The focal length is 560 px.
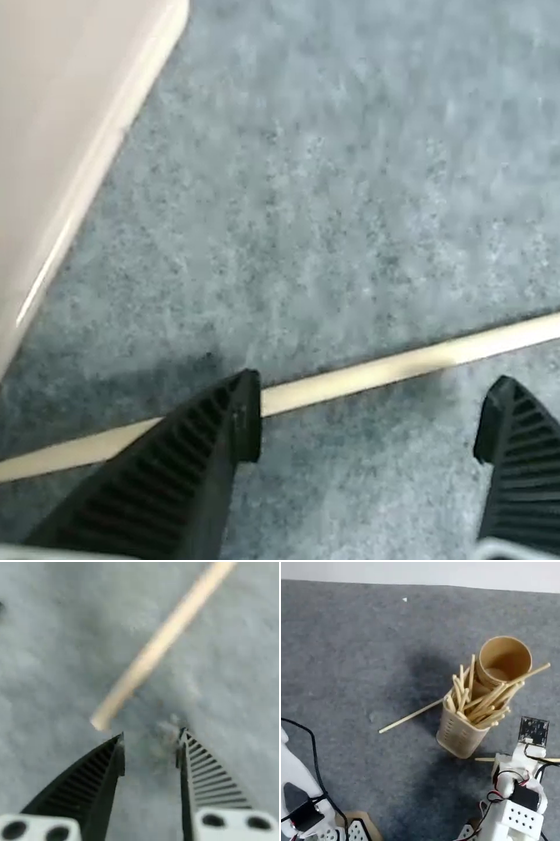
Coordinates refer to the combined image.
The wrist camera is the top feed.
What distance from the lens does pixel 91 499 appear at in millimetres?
84

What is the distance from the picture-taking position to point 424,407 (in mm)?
130

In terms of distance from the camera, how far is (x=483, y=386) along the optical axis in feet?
0.43

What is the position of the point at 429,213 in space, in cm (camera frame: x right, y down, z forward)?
(3.7, -1.7, 13.8)

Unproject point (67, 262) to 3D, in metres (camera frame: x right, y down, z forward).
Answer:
(-0.048, -0.004, 0.131)

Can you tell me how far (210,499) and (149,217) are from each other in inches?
2.68

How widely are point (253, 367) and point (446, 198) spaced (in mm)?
63

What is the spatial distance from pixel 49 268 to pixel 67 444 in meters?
0.04

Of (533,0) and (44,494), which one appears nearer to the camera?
(44,494)

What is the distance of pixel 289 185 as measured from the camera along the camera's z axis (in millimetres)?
137

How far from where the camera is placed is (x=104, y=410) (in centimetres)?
12.6

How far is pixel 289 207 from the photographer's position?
0.446 feet

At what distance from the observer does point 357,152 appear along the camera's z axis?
0.14m

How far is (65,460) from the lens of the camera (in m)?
0.12

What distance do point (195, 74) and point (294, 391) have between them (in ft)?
0.27

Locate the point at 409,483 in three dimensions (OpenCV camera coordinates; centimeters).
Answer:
(2.9, 4.6, 12.7)

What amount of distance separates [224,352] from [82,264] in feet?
0.12

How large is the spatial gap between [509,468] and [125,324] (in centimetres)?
8.4

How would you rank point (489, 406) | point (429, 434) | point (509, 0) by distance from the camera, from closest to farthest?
point (489, 406) < point (429, 434) < point (509, 0)

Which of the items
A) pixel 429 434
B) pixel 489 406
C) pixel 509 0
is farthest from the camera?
pixel 509 0

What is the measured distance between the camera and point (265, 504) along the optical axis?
12.5 cm

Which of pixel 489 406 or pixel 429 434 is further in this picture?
pixel 429 434

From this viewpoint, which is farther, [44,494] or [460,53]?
[460,53]
